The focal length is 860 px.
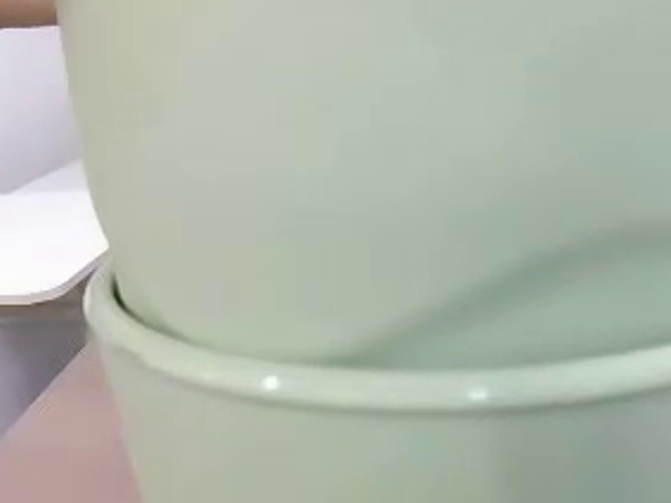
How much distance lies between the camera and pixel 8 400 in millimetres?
2417

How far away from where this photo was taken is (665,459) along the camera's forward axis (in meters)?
0.066

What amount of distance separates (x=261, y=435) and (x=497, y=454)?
19 millimetres

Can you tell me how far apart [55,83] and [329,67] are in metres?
2.842

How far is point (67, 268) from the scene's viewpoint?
1185 millimetres

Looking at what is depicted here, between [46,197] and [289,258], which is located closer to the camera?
[289,258]

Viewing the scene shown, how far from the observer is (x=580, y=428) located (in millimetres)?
63

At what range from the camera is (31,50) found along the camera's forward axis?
2.537m

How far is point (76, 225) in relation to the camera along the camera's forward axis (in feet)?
4.613

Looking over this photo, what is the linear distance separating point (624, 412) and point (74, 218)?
1471 millimetres

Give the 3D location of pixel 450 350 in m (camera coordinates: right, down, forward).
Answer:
(0.009, 0.007, 0.064)

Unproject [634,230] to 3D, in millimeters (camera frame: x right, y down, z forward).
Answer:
(22, -2, 62)

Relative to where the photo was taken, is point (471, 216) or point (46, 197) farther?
point (46, 197)

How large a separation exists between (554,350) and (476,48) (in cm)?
2.4

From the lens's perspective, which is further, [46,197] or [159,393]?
[46,197]

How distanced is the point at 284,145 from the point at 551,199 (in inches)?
0.78

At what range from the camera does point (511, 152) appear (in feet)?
0.195

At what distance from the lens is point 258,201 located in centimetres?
6.5

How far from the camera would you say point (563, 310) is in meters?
0.063

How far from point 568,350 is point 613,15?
0.026 meters

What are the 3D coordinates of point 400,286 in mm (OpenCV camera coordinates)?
(5, 3, 63)
